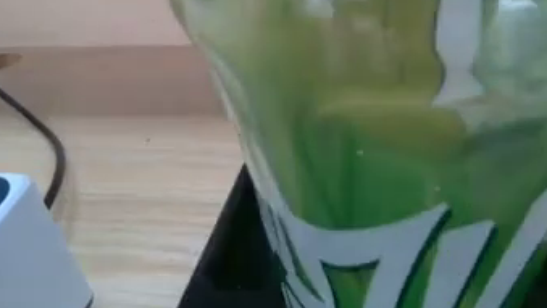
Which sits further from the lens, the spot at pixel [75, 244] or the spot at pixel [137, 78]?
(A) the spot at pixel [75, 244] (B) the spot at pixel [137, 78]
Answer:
(B)
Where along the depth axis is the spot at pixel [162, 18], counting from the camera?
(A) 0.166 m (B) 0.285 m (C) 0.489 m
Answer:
(C)
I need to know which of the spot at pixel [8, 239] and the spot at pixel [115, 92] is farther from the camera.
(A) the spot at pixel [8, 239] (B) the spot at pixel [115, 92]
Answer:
(B)
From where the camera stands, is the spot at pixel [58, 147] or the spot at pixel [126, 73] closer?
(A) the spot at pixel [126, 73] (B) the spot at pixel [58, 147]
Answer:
(B)
